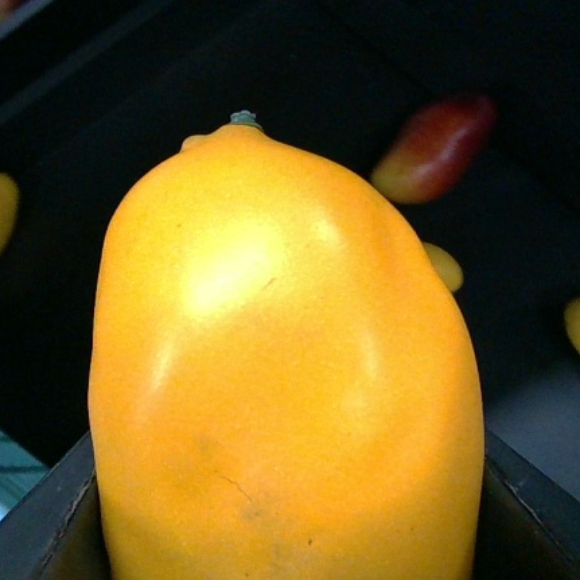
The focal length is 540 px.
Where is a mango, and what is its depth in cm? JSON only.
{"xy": [284, 384], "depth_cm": 6.5}
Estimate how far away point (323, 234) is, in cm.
6.9
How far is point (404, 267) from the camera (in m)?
0.07
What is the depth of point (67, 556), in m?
0.07
